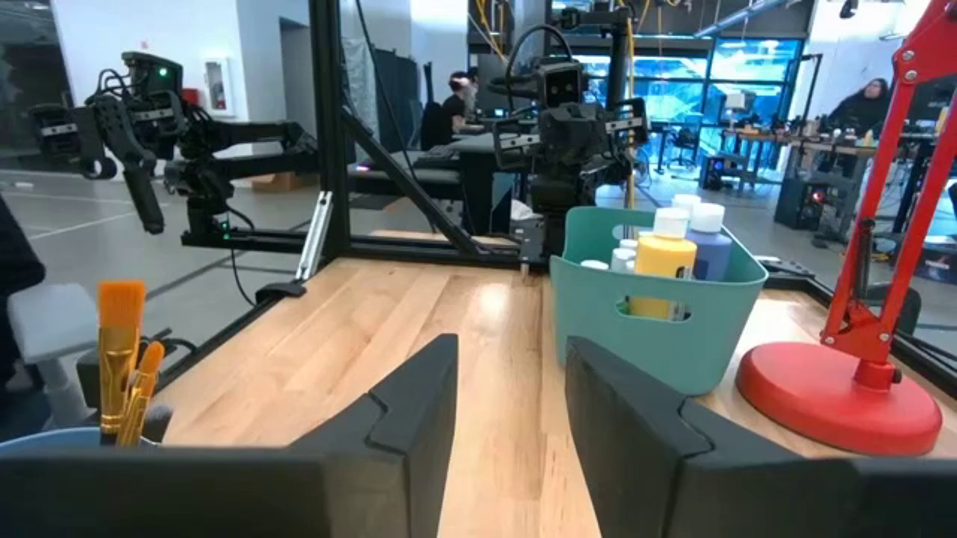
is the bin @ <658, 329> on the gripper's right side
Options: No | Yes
Yes
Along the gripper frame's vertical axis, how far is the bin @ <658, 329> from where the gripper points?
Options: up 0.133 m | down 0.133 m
down 0.133 m
